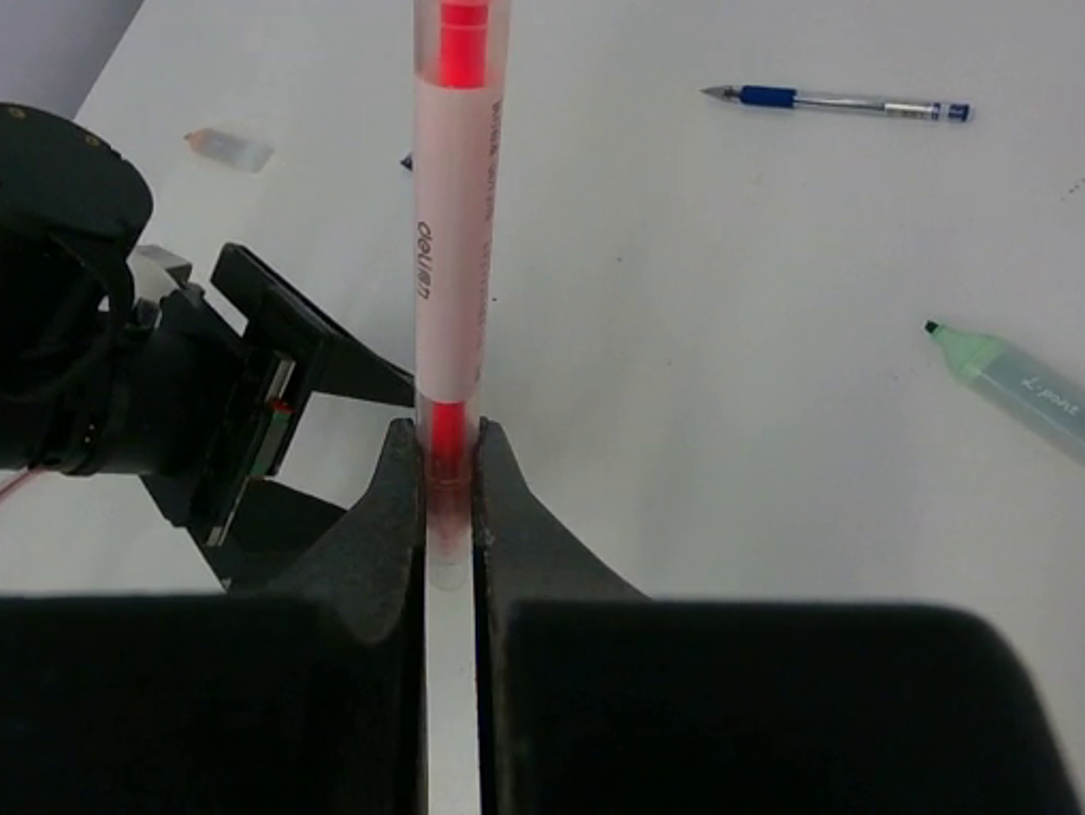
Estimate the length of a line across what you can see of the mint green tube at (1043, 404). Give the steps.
Actual size ≈ 2.3 cm
Opposite edges: (1029, 426), (1062, 376)
Size in pixels = √((1062 − 1029)² + (426 − 376)²) = 60 px
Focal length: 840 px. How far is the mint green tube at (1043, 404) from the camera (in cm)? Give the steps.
Depth = focal length × actual size / size in pixels = 840 × 2.3 / 60 = 32.2 cm
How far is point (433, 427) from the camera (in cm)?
12.4
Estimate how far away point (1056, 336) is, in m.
0.342
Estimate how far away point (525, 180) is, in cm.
51.6
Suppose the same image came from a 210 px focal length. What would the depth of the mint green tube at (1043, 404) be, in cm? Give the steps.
Depth = focal length × actual size / size in pixels = 210 × 2.3 / 60 = 8.0 cm
